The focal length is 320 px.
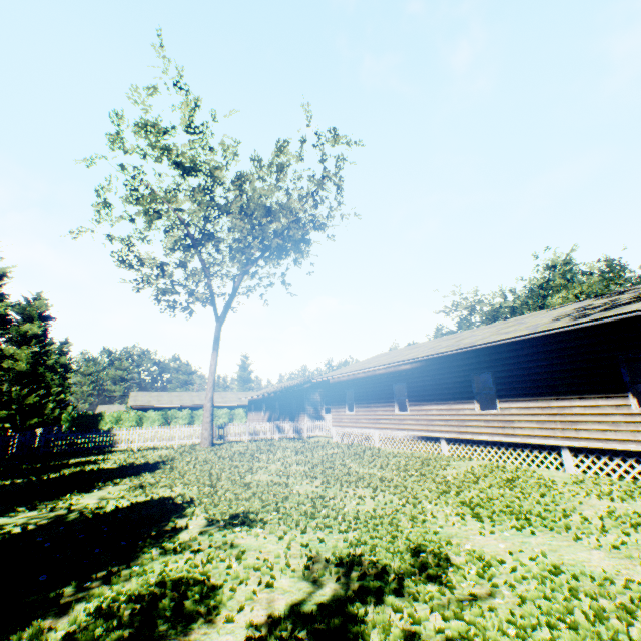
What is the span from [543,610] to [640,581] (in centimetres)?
164

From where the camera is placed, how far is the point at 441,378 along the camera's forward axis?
49.1 ft

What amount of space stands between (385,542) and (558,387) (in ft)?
28.6

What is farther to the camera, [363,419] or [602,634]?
[363,419]

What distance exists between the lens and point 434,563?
4633 mm

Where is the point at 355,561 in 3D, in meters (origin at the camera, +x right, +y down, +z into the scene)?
(0.51, 3.58, 4.76)

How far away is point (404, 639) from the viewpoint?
306 centimetres

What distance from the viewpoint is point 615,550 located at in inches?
192

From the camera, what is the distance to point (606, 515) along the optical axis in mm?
6133

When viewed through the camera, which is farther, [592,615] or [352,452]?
[352,452]

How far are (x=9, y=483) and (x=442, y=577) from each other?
1424 cm

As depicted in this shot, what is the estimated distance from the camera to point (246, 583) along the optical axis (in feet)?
13.8

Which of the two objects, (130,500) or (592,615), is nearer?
(592,615)

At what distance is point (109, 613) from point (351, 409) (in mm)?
21332

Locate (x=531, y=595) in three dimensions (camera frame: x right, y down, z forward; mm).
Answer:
(2436, 3177, 3703)

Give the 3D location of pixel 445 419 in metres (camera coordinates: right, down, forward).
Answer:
(5.66, 4.48, 14.54)

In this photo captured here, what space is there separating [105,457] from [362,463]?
539 inches

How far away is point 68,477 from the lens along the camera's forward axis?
37.6ft

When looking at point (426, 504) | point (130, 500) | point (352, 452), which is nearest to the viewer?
point (426, 504)

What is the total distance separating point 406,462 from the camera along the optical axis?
12.7 metres

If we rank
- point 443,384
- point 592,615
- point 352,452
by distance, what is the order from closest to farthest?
1. point 592,615
2. point 443,384
3. point 352,452

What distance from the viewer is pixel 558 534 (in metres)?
5.52

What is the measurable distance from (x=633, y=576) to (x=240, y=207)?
20.5 metres
